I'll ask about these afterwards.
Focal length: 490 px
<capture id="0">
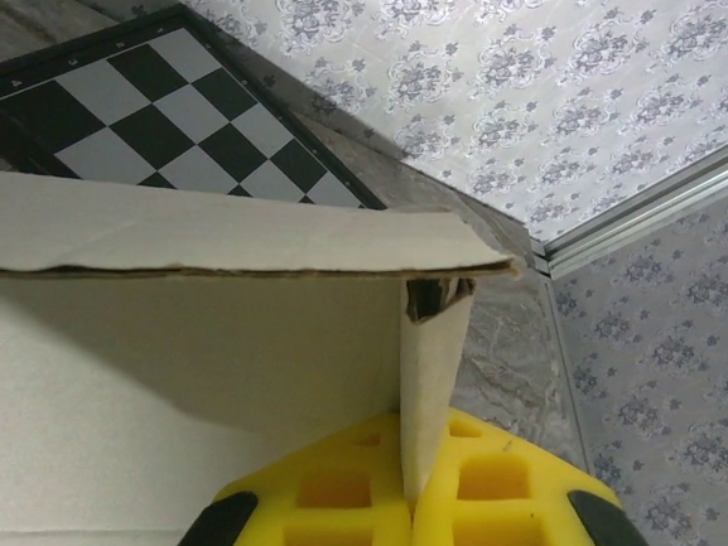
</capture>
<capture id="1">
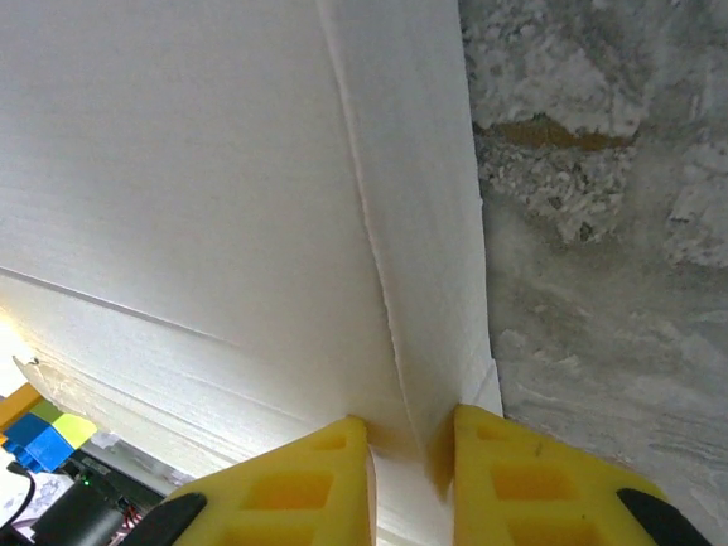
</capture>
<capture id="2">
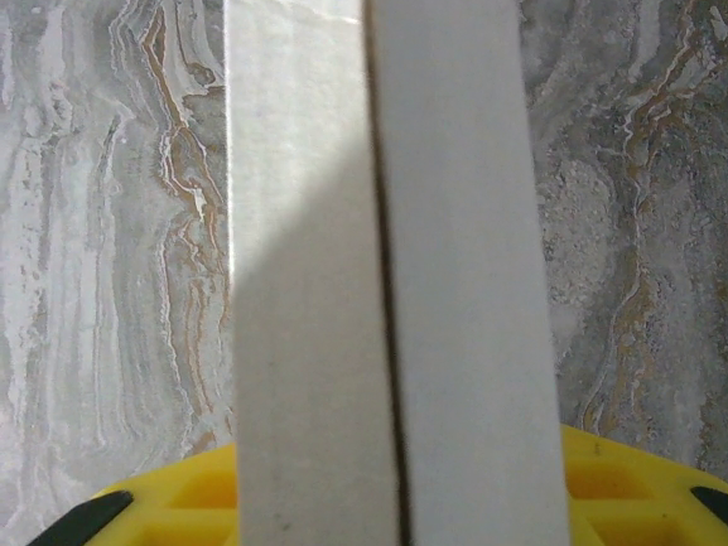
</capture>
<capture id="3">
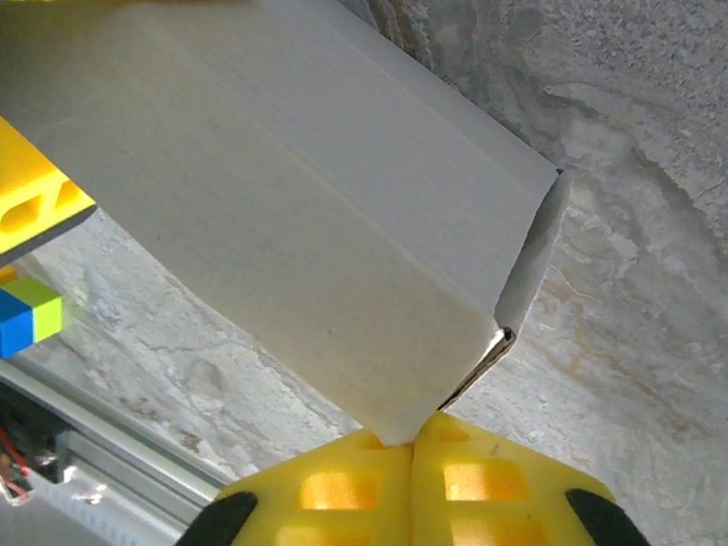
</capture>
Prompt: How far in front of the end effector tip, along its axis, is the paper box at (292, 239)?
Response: 0.016 m

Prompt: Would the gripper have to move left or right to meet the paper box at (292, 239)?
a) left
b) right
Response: a) left

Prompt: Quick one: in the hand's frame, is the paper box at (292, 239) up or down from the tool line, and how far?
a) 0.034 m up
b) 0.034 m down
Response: a) 0.034 m up

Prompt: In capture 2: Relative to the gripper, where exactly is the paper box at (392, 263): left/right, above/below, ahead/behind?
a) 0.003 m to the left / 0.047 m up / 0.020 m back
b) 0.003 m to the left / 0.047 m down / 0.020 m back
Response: a) 0.003 m to the left / 0.047 m up / 0.020 m back

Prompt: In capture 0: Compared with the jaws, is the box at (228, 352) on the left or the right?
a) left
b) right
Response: a) left

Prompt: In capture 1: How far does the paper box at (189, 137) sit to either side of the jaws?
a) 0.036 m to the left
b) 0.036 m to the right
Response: a) 0.036 m to the left

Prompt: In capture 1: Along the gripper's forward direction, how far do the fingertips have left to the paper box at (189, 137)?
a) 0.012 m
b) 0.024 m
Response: a) 0.012 m

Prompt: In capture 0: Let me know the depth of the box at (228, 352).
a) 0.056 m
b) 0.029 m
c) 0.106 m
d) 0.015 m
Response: c) 0.106 m

